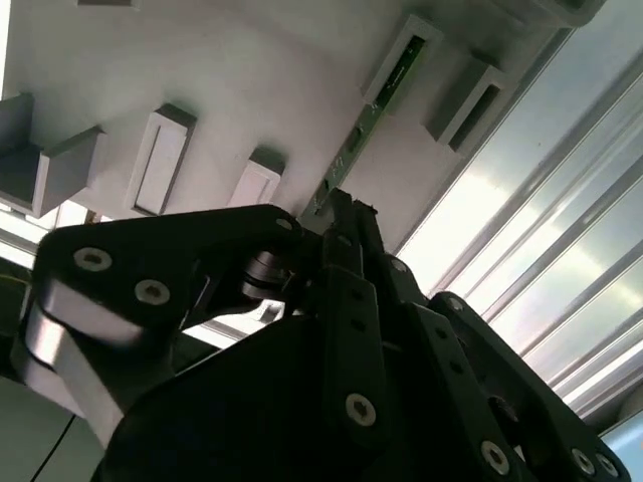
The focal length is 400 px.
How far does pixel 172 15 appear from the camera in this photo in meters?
0.167

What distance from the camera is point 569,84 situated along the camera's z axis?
0.181 m

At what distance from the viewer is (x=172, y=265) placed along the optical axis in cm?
8.1

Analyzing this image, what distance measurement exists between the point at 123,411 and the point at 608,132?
228mm

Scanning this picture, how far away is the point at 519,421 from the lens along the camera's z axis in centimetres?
9.5

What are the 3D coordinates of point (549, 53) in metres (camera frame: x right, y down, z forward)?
(0.101, -0.082, 0.174)

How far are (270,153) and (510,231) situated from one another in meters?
0.137

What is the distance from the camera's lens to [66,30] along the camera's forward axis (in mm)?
171

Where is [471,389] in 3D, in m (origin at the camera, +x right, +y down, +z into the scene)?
(0.031, 0.031, 0.080)

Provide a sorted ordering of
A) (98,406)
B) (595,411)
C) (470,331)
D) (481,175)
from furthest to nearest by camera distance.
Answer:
1. (595,411)
2. (481,175)
3. (470,331)
4. (98,406)

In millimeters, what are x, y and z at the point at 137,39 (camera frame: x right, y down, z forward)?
(-80, -86, 171)

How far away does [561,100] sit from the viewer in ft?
0.605

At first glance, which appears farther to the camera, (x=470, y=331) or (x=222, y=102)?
(x=222, y=102)

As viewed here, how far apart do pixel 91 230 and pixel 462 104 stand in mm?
140

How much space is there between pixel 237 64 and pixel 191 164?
0.178 feet

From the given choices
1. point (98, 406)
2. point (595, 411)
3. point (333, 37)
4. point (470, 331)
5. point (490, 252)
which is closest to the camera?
point (98, 406)

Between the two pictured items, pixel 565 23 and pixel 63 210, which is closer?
pixel 565 23

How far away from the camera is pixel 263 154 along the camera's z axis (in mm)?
196

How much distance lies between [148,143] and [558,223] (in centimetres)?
21.5

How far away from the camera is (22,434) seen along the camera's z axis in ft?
3.772

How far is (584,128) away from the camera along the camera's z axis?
0.624 feet

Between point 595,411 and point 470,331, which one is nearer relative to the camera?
point 470,331

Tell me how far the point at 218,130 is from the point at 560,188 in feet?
0.578
